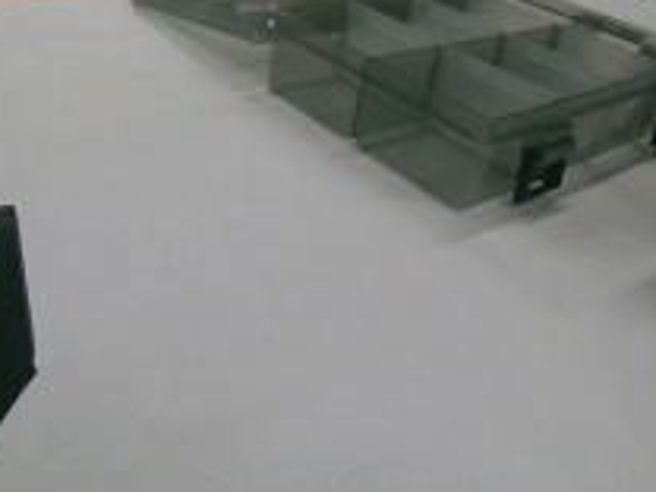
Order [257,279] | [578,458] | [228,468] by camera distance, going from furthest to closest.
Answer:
1. [257,279]
2. [578,458]
3. [228,468]

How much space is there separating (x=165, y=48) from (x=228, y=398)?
9.62 inches

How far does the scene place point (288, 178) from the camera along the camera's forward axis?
27.3 centimetres

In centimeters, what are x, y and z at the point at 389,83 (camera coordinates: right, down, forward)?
(2.4, -6.5, 27.1)

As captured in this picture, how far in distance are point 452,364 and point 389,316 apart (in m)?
0.024

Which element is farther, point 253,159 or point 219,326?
point 253,159

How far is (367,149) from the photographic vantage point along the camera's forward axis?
0.978ft

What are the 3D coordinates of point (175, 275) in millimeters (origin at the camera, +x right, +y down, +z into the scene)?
(-48, 9, 213)

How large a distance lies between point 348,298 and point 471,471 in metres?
0.067

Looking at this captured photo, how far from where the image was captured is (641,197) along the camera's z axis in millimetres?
308

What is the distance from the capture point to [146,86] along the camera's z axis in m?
0.321

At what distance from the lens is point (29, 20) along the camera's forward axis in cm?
36.6

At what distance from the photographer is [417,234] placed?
254 millimetres

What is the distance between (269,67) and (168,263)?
0.489 ft

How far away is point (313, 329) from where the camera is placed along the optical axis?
0.671ft

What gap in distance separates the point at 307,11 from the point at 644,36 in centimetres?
19.6

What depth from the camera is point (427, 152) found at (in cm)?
27.1

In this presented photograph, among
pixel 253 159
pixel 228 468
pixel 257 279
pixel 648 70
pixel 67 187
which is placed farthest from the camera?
pixel 648 70

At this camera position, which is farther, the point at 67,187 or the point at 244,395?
the point at 67,187

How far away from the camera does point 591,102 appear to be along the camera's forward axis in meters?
0.287

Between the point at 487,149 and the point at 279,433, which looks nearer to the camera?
the point at 279,433

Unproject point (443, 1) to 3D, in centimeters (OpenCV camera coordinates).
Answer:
(6.5, -14.0, 39.0)
